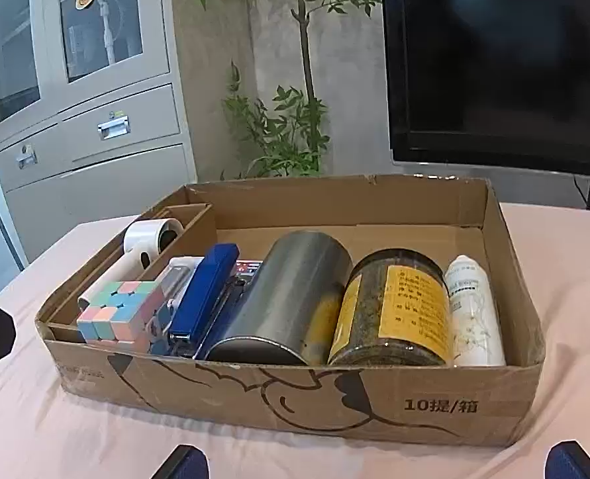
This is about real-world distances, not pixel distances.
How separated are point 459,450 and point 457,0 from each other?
85.4 cm

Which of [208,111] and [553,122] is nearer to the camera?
[553,122]

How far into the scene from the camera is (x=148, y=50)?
90.7cm

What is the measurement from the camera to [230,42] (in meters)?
1.140

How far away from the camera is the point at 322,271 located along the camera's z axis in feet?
1.177

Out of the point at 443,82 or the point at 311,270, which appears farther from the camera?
the point at 443,82

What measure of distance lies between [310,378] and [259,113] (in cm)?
110.0

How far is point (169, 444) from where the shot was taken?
301 millimetres

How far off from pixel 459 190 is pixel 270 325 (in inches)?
14.09

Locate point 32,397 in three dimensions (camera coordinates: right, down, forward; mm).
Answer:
(-306, 153, 366)

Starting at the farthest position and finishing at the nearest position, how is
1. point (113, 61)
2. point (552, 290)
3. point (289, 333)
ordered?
point (113, 61) > point (552, 290) > point (289, 333)

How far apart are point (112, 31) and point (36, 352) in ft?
2.792

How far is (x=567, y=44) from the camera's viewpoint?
25.40 inches

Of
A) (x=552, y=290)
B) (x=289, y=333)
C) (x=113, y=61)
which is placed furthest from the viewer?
(x=113, y=61)

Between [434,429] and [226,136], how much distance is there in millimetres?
1065

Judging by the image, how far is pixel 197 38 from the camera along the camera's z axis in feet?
3.295

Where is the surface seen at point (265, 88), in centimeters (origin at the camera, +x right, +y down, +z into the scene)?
(-10.5, -47.8, 122.1)

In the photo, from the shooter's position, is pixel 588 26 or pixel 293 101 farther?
pixel 293 101

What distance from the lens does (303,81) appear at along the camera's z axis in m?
1.187

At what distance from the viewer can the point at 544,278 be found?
427 mm

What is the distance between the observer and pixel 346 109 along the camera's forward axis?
1195mm

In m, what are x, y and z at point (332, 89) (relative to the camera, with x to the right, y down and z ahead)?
(0.095, -0.458, 1.176)

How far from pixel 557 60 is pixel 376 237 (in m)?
0.591
